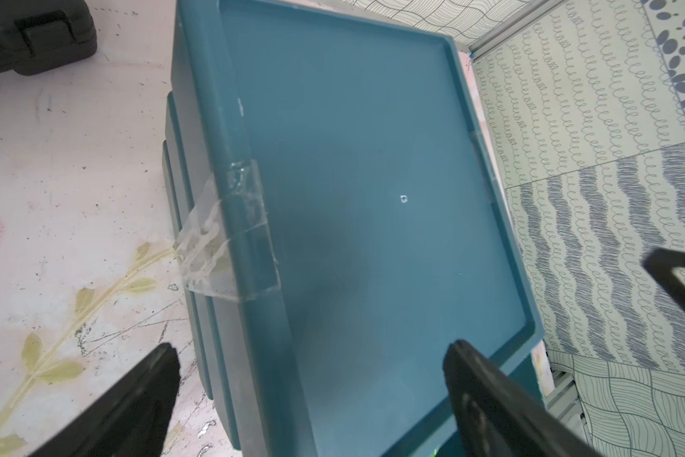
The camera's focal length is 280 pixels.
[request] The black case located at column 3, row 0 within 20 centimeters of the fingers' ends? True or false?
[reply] False.
